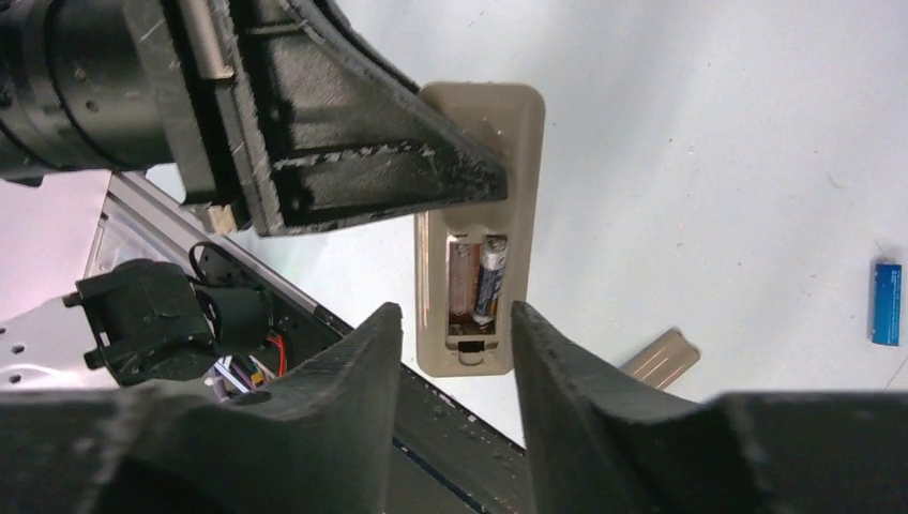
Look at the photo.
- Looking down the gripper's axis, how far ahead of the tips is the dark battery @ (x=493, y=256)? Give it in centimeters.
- 3.1 centimeters along the approach axis.
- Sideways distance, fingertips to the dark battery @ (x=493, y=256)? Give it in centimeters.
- My estimate is 1.4 centimeters to the right.
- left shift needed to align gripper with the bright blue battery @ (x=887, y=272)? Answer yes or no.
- No.
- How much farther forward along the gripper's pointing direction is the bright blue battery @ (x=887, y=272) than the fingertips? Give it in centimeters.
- The bright blue battery @ (x=887, y=272) is 6.6 centimeters ahead.
